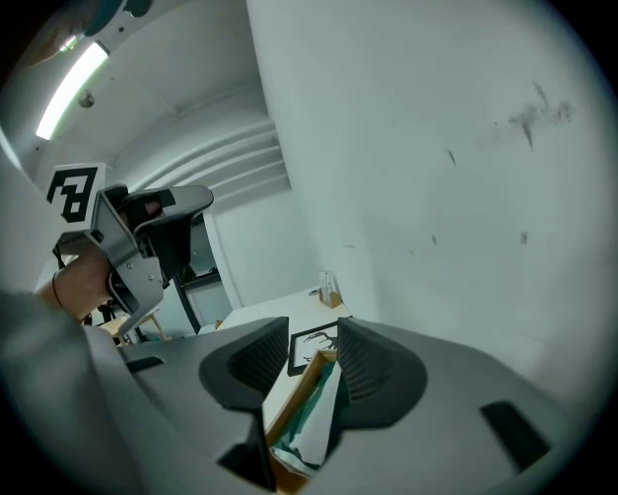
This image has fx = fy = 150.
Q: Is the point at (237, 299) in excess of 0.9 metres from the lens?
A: yes
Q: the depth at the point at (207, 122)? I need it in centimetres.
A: 112.5 centimetres
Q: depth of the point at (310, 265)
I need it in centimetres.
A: 141.0 centimetres
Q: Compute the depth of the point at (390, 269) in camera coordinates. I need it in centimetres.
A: 17.1 centimetres
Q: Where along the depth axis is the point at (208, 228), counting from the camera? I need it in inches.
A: 48.5 inches
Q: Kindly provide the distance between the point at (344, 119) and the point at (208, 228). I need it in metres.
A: 1.459 metres
